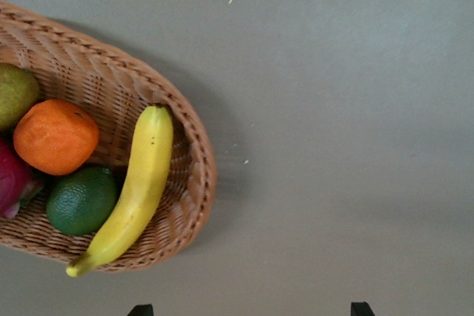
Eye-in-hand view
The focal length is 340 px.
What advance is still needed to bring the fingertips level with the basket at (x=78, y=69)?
Projected onto the approach axis, the distance from the fingertips to the basket at (x=78, y=69) comes to 20.9 cm.
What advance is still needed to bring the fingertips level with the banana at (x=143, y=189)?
Projected onto the approach axis, the distance from the fingertips to the banana at (x=143, y=189) comes to 20.3 cm.
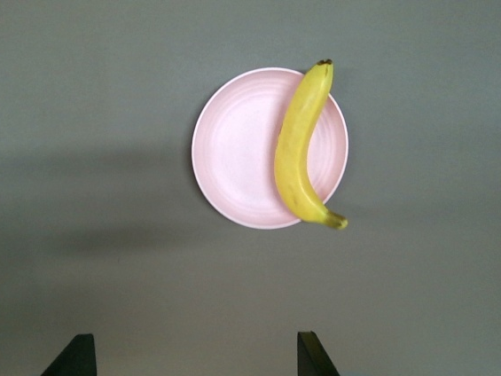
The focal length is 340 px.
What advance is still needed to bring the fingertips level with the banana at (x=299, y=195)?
Projected onto the approach axis, the distance from the fingertips to the banana at (x=299, y=195) comes to 26.2 cm.
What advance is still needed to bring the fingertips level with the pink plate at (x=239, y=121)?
Projected onto the approach axis, the distance from the fingertips to the pink plate at (x=239, y=121) comes to 28.2 cm.
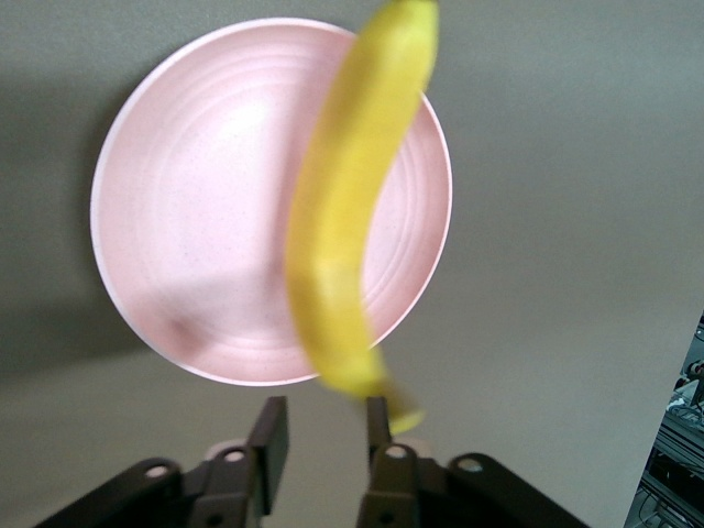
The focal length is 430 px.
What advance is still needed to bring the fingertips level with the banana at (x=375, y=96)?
Projected onto the approach axis, the distance from the fingertips to the banana at (x=375, y=96) comes to 1.3 cm.
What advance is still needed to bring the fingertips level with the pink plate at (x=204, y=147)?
Projected onto the approach axis, the distance from the fingertips to the pink plate at (x=204, y=147) comes to 5.7 cm.
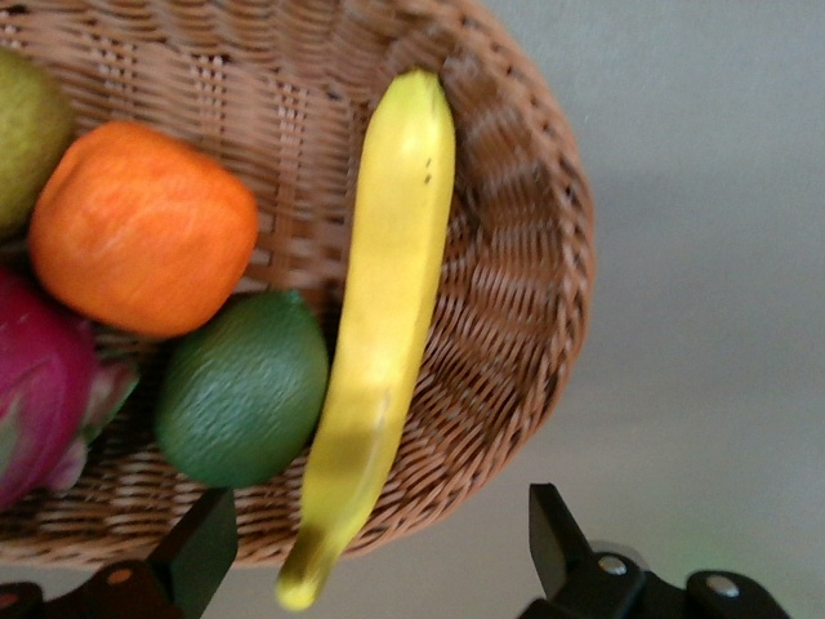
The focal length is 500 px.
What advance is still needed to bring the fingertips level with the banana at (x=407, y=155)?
Projected onto the approach axis, the distance from the fingertips to the banana at (x=407, y=155) comes to 2.8 cm.
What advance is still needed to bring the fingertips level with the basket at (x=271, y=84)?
Projected onto the approach axis, the distance from the fingertips to the basket at (x=271, y=84) comes to 5.8 cm.
